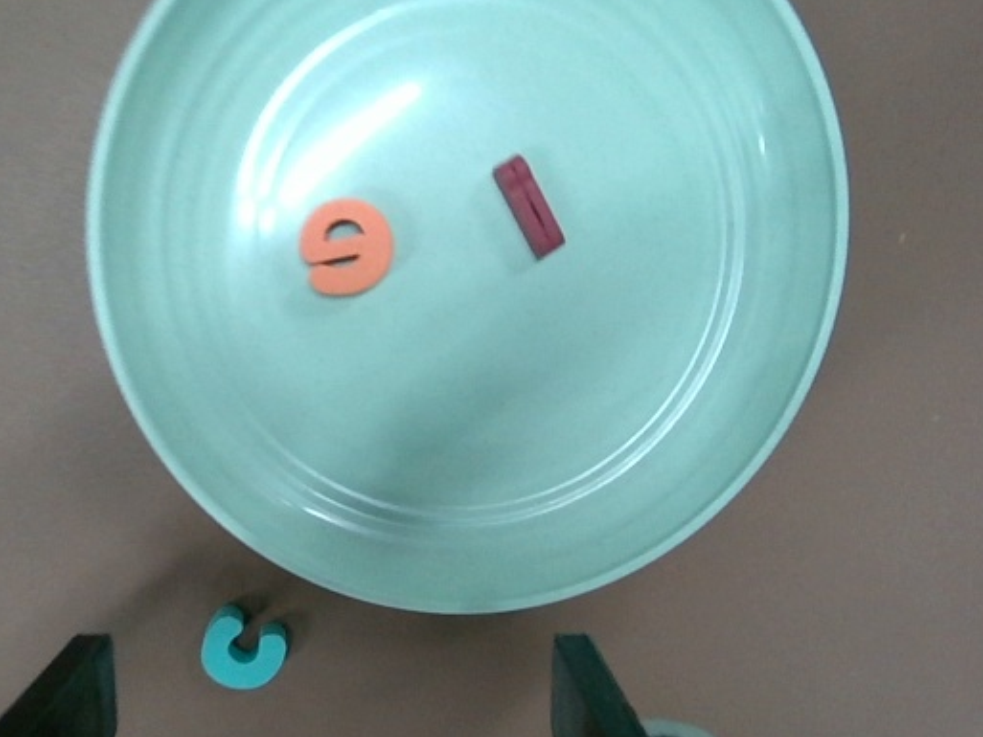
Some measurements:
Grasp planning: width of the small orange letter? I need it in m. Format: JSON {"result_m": 0.025}
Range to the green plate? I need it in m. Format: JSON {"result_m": 0.217}
